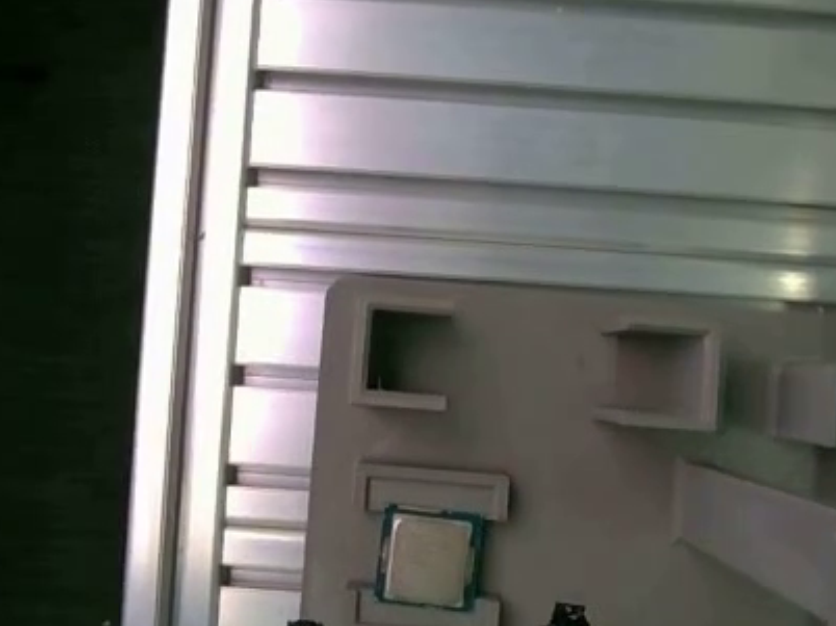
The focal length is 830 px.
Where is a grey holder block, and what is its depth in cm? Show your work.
Location: (460, 491)
Edges: (357, 486), (509, 496)
Size in pixels = √((509 - 357)² + (496 - 486)²) = 152 px
Physical size ≈ 5.7 cm
Distance = focal length × physical size / size in pixels = 830 × 5.7 / 152 = 31.1 cm
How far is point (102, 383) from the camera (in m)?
1.189
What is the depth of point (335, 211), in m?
0.334
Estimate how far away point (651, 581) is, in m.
0.321
